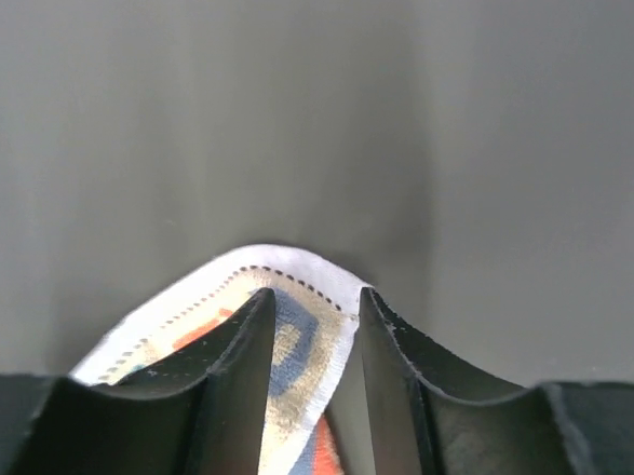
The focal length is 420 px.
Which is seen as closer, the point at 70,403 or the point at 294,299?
the point at 70,403

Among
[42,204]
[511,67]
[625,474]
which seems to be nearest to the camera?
[625,474]

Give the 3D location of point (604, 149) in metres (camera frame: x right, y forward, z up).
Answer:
(0.090, 0.128, 0.028)

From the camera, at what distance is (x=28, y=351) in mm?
230

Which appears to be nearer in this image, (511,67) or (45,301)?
(511,67)

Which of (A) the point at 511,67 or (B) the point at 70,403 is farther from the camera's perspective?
(A) the point at 511,67

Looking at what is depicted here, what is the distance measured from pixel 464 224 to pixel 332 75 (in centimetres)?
7.2

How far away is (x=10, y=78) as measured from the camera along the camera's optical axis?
0.205 m

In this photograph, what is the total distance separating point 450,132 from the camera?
143mm

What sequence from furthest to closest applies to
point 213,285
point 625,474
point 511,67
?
point 213,285 > point 511,67 > point 625,474

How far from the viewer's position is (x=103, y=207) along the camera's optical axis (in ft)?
0.653

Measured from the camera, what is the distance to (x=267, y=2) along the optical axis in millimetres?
158

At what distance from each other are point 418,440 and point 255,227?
126mm

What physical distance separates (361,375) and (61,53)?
194 millimetres

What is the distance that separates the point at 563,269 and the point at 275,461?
12.9 centimetres

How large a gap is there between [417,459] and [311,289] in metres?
0.104

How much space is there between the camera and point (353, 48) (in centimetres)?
15.0

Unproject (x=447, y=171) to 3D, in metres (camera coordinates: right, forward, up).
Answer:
(0.046, 0.145, 0.023)

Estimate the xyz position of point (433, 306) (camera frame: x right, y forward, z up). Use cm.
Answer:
(4.4, 15.3, -2.6)

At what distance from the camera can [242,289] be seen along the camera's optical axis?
174 mm

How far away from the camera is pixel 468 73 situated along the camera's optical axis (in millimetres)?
138

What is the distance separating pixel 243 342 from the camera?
92 mm

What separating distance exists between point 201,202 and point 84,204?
6.5cm
